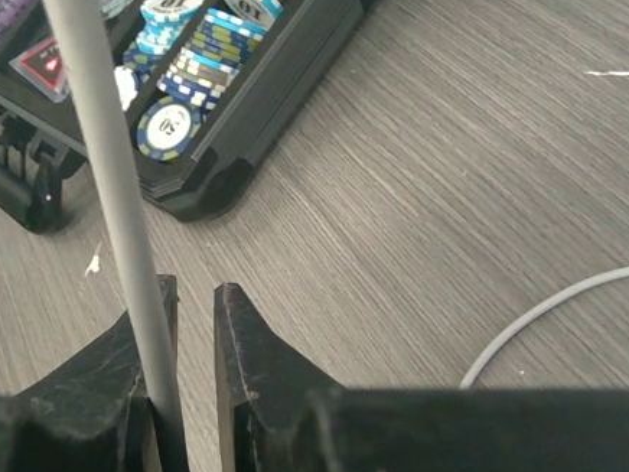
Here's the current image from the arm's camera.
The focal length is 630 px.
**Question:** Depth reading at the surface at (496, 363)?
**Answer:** 28 cm.

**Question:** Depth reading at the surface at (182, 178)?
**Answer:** 31 cm.

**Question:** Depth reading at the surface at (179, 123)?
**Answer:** 33 cm.

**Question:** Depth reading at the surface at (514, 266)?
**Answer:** 29 cm.

